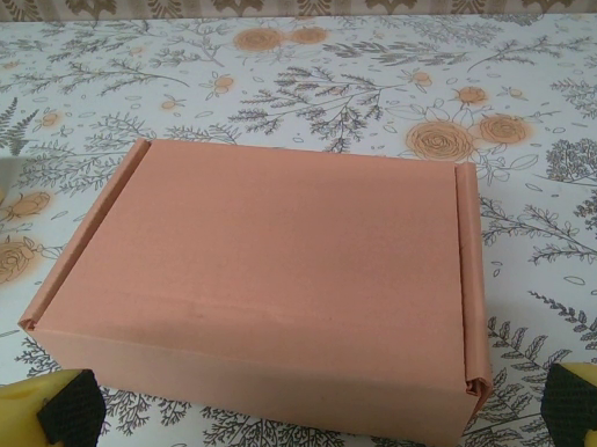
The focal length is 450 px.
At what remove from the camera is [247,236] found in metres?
0.172

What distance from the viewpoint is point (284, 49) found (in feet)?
1.150

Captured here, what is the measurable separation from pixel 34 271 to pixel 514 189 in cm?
24.6

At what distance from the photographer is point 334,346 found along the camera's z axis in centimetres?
14.1

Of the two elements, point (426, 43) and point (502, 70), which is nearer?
point (502, 70)

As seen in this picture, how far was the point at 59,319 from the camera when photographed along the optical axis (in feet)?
0.507

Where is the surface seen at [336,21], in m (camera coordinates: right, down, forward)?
(0.032, -0.171, 0.377)

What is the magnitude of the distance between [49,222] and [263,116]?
139mm

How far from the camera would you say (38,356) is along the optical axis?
19.2cm

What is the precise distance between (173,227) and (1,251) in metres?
0.114

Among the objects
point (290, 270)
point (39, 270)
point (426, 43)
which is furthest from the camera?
point (426, 43)

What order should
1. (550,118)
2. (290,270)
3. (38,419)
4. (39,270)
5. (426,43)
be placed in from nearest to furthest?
(38,419), (290,270), (39,270), (550,118), (426,43)

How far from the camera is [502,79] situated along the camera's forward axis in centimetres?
30.6

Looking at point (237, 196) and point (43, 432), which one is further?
point (237, 196)

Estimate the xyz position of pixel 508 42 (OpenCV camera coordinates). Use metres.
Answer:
(0.163, -0.141, 0.339)

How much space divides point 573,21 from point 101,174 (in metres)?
0.378

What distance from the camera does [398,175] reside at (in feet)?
0.621

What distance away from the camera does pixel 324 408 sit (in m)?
0.151

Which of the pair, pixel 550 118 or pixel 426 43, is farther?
pixel 426 43

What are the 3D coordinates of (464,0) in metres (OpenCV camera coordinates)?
(0.152, -0.204, 0.401)

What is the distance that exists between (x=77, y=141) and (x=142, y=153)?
0.104m

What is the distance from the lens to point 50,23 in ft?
1.333

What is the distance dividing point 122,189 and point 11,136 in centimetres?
15.6
